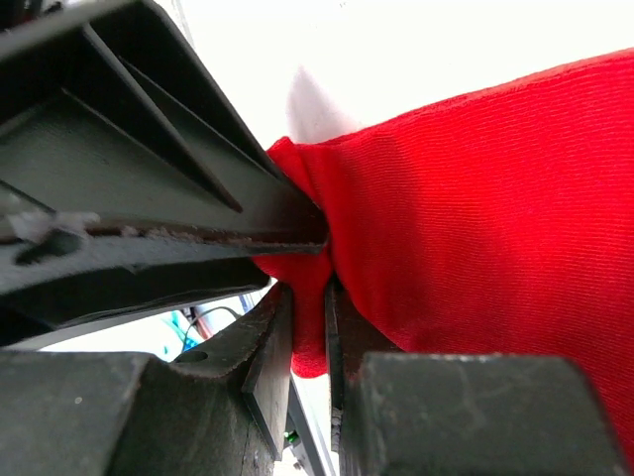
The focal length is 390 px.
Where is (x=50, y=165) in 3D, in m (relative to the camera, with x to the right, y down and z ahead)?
(-0.052, -0.013, 0.072)

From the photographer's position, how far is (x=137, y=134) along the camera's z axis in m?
0.087

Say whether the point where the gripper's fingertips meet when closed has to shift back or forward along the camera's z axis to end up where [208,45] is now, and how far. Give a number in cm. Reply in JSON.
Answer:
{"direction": "forward", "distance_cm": 3.1}

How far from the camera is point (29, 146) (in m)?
0.072

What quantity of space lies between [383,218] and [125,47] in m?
0.080

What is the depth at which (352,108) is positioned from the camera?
0.113 meters

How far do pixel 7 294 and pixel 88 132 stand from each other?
0.044 m

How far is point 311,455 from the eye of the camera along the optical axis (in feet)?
1.201

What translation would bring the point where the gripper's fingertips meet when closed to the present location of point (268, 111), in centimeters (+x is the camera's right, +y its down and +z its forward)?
(-1.7, -6.9, 0.8)

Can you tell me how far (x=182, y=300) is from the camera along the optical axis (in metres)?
0.118

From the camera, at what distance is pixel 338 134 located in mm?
124

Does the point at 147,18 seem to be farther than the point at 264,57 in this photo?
No

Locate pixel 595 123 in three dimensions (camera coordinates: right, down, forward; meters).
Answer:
(0.045, -0.019, 0.064)

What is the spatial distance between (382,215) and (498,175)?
0.126ft

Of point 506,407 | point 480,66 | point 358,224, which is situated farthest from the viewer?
point 358,224

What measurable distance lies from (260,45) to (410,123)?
0.254ft

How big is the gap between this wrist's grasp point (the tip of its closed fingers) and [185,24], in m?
0.145

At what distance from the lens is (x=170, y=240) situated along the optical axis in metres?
0.079

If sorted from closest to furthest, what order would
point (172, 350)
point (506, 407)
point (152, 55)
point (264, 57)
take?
point (506, 407)
point (152, 55)
point (264, 57)
point (172, 350)

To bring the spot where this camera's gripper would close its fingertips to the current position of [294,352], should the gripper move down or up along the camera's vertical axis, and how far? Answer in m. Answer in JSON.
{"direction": "down", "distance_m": 0.022}

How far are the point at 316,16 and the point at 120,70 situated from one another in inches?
2.23

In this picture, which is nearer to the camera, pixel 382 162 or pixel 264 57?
pixel 382 162

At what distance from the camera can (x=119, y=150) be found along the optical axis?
0.084m

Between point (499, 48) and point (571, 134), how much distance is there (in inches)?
0.79

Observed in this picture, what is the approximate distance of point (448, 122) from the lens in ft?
0.279

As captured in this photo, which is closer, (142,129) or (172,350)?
(142,129)

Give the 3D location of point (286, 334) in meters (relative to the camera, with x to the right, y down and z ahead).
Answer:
(-0.011, 0.028, 0.110)
